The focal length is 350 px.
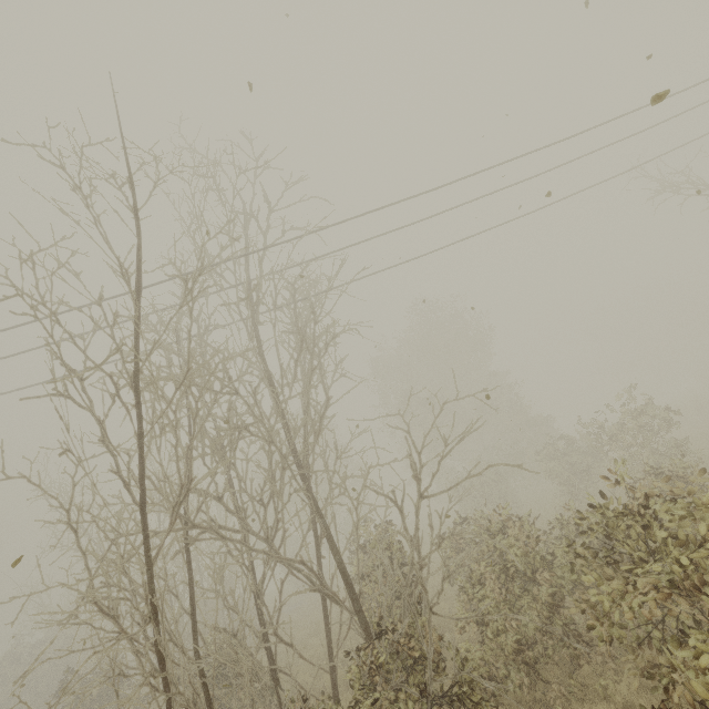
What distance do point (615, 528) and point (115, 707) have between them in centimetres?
1870

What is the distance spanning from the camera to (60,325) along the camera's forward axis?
4.25 meters

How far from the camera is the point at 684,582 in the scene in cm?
414

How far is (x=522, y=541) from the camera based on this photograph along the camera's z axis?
7.35 metres

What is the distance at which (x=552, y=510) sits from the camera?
61.9 ft

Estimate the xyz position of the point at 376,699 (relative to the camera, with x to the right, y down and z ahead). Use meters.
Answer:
(0.31, 4.99, 5.13)

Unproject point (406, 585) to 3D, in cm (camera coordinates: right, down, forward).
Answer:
(90, 403, 618)

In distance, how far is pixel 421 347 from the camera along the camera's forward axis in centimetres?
3059

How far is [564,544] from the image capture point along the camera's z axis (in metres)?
7.39

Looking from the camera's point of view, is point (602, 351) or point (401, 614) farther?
point (602, 351)

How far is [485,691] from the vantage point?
6.52m

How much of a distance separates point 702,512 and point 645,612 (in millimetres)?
1402

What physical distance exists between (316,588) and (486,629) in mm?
3538

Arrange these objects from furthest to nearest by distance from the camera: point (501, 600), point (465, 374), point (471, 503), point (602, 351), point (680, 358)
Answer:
1. point (602, 351)
2. point (680, 358)
3. point (465, 374)
4. point (471, 503)
5. point (501, 600)

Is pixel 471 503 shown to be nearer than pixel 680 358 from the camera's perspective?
Yes

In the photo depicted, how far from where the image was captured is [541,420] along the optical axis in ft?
84.9

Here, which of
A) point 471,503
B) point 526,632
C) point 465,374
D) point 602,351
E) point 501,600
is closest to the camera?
point 526,632

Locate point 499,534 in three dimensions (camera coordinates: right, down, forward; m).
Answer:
(3.32, 4.14, 8.15)

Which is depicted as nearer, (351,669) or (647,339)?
(351,669)
